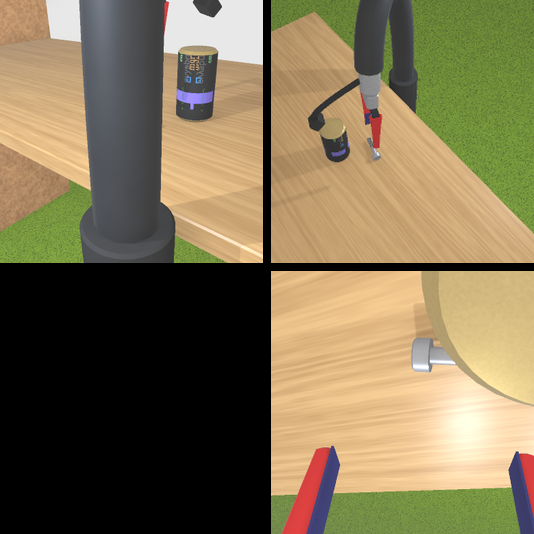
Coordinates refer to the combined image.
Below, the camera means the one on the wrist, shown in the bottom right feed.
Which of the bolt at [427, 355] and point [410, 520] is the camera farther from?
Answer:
Point [410, 520]
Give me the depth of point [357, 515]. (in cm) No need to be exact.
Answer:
About 257 cm
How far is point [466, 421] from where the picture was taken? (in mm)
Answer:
About 253 mm
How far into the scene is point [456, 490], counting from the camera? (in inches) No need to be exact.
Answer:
About 79 in
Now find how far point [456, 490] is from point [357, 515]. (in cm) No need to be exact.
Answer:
About 99 cm
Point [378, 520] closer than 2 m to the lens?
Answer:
No
